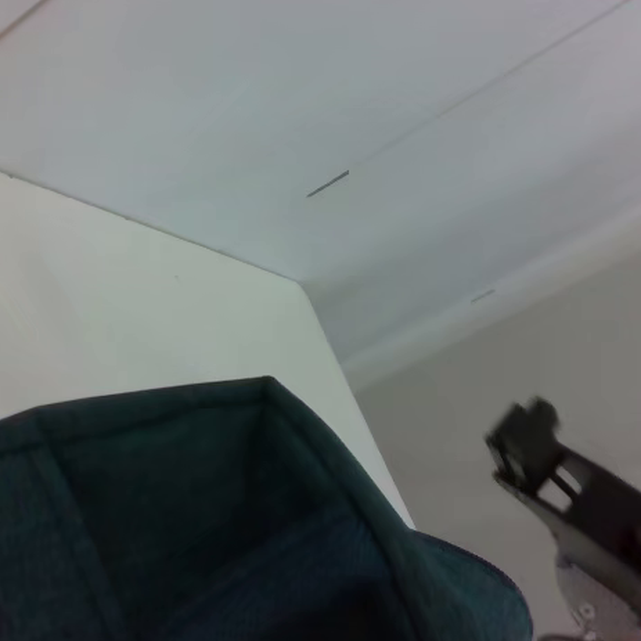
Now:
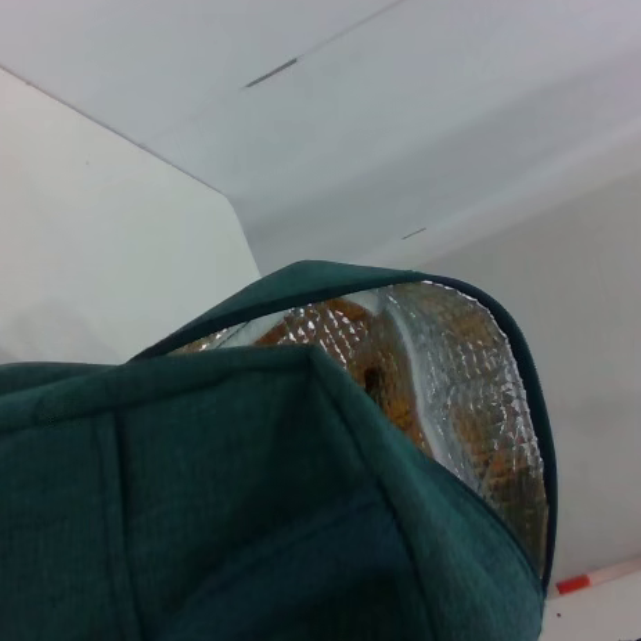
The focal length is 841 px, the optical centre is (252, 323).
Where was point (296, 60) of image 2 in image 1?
[349, 171]
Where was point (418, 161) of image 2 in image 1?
[474, 235]
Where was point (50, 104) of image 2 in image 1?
[144, 229]
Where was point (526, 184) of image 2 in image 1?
[587, 244]
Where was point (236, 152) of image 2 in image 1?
[303, 246]
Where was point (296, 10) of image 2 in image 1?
[343, 137]
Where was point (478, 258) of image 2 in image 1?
[550, 313]
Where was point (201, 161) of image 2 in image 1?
[273, 256]
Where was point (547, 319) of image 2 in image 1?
[624, 368]
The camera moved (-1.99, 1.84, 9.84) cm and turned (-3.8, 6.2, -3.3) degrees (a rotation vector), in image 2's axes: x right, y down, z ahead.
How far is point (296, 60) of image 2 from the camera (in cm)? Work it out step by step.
Same point in image 1: (349, 171)
Lens distortion: small
Corrected for the turn = (349, 171) rotated by (3.8, -6.2, 3.3) degrees = (269, 117)
Disparity in y = 117 - 60 = 57 px
Pixels from centre = 117 - 323 = -206 px
Depth = (focal length * move down - pixels from centre * move ahead) / disparity = (841 * 1.84 - (-206) * 9.84) / 57 = (1547.44 - (-2027.04)) / 57 = 3574.48 / 57 = 62.7 cm
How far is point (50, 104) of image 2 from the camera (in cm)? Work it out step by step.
Same point in image 1: (144, 229)
Lens distortion: small
Corrected for the turn = (144, 229) rotated by (3.8, -6.2, 3.3) degrees = (56, 161)
Disparity in y = 161 - 104 = 57 px
Pixels from centre = 161 - 323 = -162 px
Depth = (focal length * move down - pixels from centre * move ahead) / disparity = (841 * 1.84 - (-162) * 9.84) / 57 = (1547.44 - (-1594.08)) / 57 = 3141.52 / 57 = 55.1 cm
